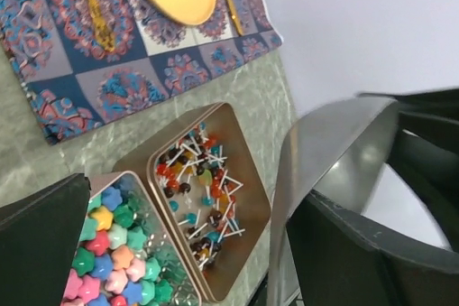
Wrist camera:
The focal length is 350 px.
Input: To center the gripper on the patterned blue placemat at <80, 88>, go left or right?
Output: left
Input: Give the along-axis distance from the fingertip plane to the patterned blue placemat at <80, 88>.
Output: 18.0 centimeters
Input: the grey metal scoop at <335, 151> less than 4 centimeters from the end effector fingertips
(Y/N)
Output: N
